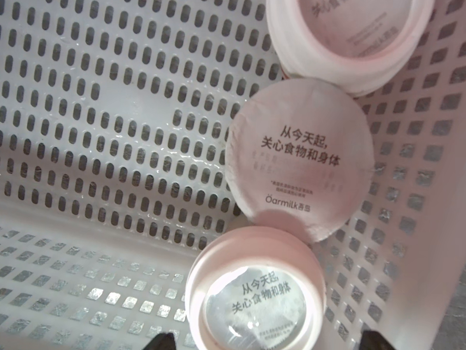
Query: Consider the pale perforated plastic basket at (75, 83). Is the small white-lidded yogurt cup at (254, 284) to its right or its left in the image?
Result: right
Query: To put the pale perforated plastic basket at (75, 83) at the small white-lidded yogurt cup, which way in the frame must it move? Answer with up or down.
Result: down
